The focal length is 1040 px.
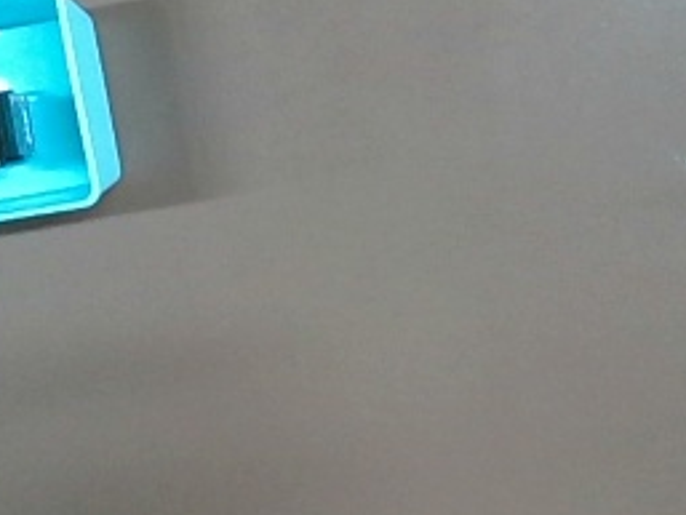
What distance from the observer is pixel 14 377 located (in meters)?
0.585

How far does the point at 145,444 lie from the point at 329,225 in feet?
0.535

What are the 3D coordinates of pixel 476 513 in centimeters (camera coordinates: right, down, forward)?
(7.5, 14.4, 58.2)

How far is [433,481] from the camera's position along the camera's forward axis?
0.581 metres

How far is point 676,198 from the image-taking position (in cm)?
55.3

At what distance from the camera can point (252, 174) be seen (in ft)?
1.844

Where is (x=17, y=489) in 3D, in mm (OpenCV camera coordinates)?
(-187, 133, 594)

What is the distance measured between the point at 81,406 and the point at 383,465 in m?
0.173

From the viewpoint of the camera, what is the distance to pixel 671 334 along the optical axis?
563mm

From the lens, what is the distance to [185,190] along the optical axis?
1.854 ft

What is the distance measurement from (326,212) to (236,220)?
0.050m

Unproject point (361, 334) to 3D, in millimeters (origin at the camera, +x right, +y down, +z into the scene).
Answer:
(10, 43, 572)

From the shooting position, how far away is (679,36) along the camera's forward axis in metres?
0.541

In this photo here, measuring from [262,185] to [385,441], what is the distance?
0.158 meters

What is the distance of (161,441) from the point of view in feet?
1.922

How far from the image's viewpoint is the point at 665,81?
1.786 ft

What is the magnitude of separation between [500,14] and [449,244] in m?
0.125

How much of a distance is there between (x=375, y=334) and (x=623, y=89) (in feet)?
0.614
